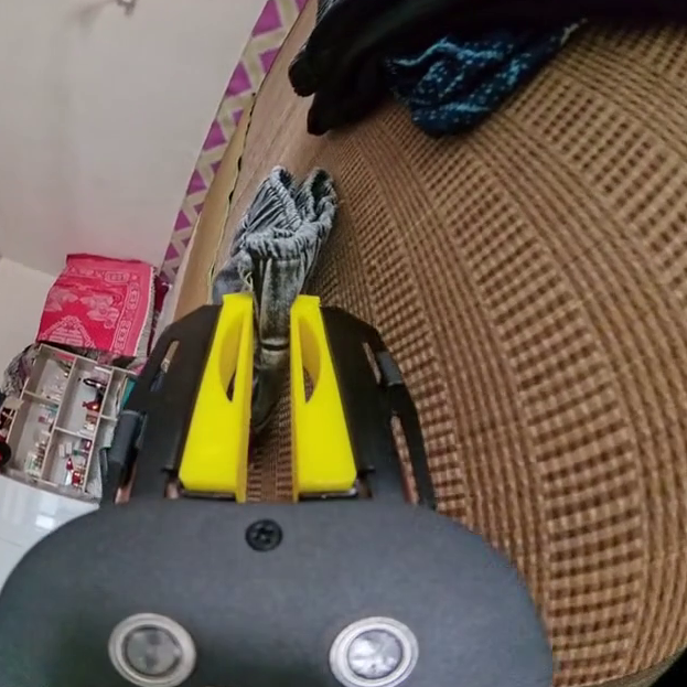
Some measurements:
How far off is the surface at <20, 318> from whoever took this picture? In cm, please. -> 238
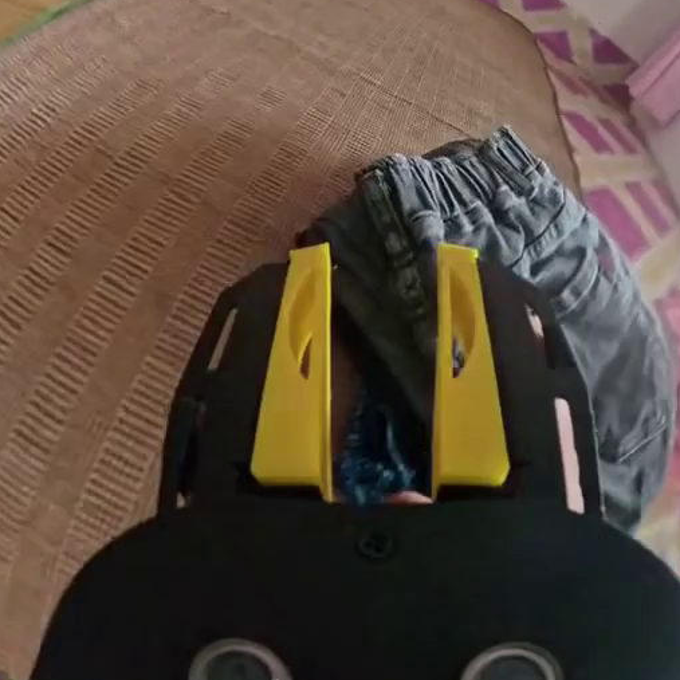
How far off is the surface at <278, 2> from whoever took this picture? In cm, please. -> 60
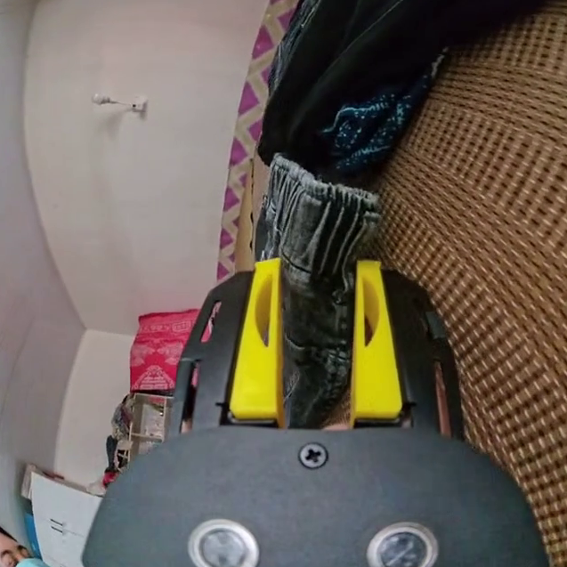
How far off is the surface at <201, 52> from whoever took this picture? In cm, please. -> 140
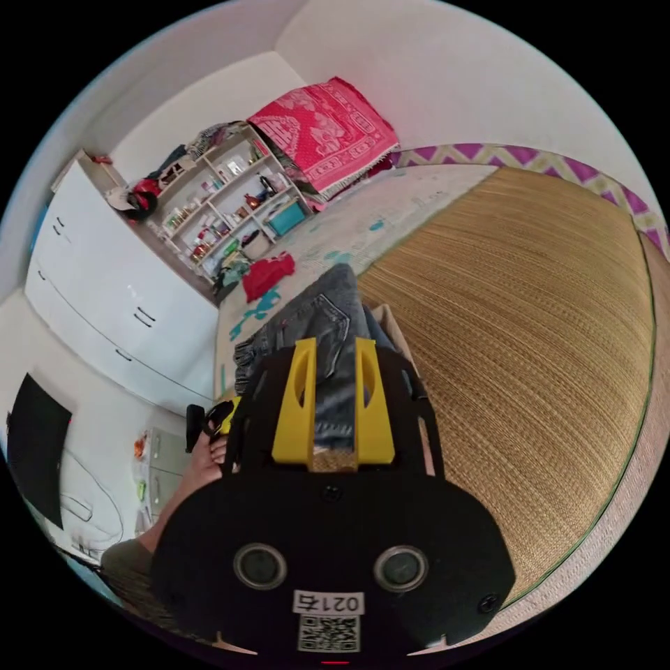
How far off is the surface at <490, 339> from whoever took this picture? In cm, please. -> 42
